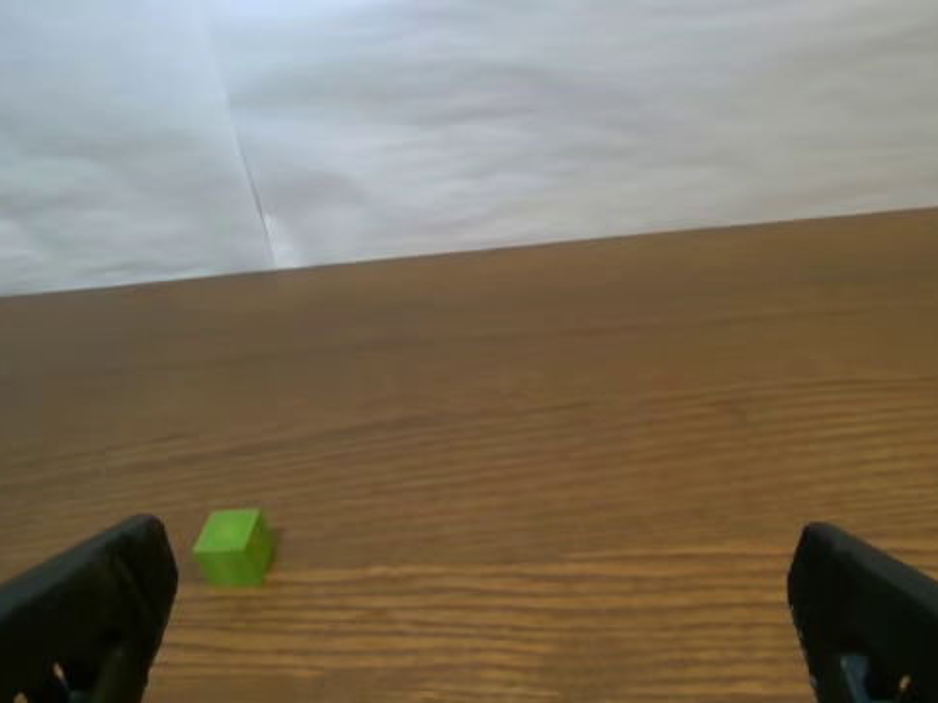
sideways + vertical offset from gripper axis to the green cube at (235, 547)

12.2 centimeters to the left; 15.6 centimeters down

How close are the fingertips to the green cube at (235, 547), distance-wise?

25.2 centimeters

